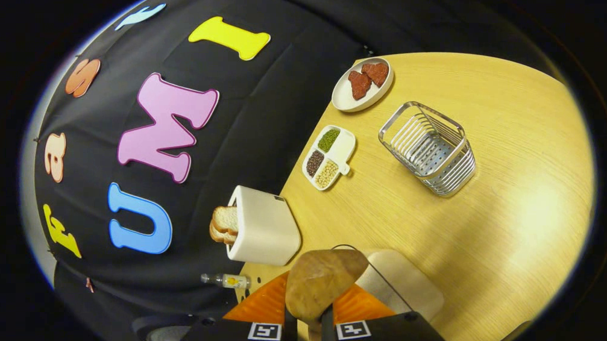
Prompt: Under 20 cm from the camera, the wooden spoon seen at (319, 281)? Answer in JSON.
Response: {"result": true}

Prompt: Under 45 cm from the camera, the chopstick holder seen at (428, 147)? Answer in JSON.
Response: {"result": true}

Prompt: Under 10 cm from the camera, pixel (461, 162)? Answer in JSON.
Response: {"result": false}

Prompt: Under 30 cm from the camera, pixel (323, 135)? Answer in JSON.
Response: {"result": false}

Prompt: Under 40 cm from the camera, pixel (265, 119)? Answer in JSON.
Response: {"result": false}

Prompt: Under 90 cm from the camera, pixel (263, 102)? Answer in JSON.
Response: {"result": true}

